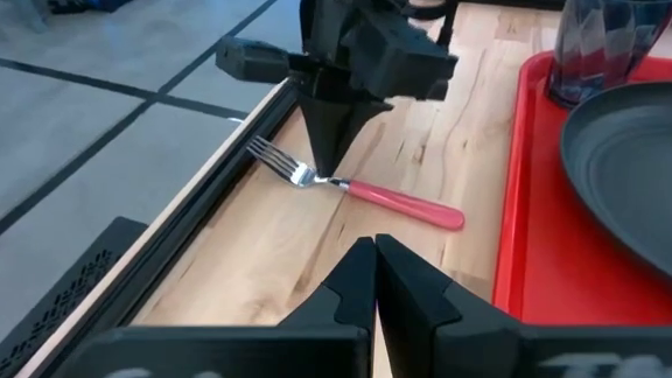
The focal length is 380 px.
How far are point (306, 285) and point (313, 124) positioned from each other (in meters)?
0.125

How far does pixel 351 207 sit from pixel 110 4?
10.640 feet

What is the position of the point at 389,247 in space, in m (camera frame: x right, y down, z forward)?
(0.013, 0.015, 0.095)

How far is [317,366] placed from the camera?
36 millimetres

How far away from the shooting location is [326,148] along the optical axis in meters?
0.306

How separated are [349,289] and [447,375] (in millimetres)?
23

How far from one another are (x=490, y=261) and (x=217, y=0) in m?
3.030

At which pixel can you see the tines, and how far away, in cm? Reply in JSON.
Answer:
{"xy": [270, 156], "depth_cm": 36.0}

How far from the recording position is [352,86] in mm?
269

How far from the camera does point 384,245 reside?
9.7 centimetres

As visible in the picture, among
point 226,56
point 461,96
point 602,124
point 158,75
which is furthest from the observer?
point 158,75

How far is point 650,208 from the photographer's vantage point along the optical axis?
11.30 inches

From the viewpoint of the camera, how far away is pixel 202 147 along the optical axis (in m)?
1.654

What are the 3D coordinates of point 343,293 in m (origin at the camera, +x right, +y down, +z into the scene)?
(0.001, 0.019, 0.069)

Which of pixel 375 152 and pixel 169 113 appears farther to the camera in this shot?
pixel 169 113

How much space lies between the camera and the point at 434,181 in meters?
0.333

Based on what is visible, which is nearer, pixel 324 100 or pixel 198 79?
pixel 324 100

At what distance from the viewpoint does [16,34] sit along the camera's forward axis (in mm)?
2577
